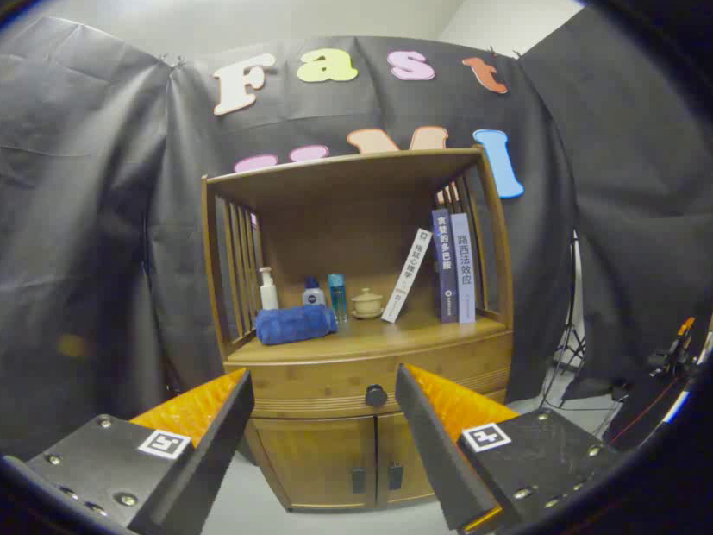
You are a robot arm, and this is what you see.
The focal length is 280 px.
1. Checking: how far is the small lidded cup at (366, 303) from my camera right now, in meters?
It's about 0.716 meters away.
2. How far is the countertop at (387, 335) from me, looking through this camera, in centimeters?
About 56.2 centimeters from the camera.
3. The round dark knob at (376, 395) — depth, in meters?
Roughly 0.447 meters.
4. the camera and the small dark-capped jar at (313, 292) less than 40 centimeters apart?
No.
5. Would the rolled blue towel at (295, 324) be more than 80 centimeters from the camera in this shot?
No.
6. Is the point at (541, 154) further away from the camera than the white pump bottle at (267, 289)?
Yes.
